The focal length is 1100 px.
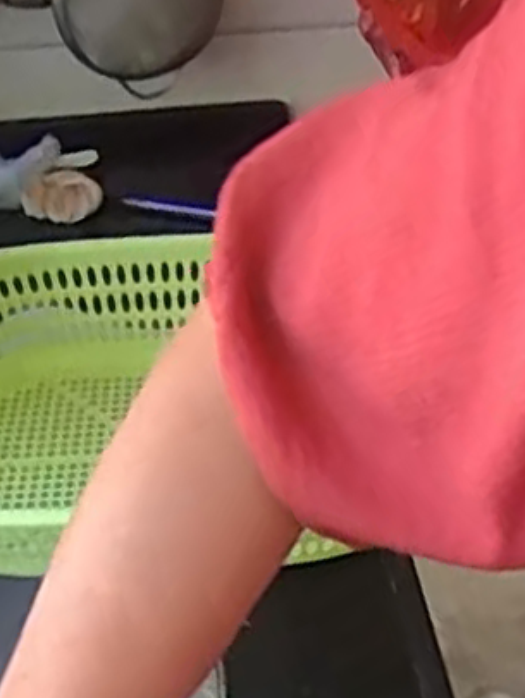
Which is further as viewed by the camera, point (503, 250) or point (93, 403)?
point (93, 403)

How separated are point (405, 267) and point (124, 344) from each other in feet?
1.445

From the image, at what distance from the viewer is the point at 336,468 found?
0.350m

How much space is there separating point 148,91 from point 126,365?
0.292 m

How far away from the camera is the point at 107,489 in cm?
35.7

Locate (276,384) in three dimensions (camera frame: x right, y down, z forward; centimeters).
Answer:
(0.4, 1.1, 34.4)

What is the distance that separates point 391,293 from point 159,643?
128 millimetres

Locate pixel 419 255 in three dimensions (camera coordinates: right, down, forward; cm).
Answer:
(4.4, -2.7, 31.2)

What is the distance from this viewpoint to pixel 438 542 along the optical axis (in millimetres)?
354

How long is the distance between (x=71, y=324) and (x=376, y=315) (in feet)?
1.432

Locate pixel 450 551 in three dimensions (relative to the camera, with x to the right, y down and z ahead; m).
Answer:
(0.059, 0.063, 0.355)

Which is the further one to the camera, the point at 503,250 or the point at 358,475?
the point at 358,475

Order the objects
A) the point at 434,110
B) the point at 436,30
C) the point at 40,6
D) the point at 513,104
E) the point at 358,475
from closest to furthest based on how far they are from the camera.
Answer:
the point at 513,104 → the point at 434,110 → the point at 358,475 → the point at 436,30 → the point at 40,6

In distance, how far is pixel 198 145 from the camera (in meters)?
0.962

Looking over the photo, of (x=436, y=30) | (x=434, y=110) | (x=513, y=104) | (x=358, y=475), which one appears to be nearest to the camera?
(x=513, y=104)

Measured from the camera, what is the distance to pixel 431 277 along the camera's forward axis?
310mm

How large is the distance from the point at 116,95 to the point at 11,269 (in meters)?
0.328

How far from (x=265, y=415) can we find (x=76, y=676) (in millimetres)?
94

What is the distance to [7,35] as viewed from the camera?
900mm

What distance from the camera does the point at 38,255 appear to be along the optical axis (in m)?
0.702

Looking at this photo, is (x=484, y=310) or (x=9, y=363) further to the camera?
(x=9, y=363)

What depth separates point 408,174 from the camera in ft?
1.034

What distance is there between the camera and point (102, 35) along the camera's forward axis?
84.7 centimetres
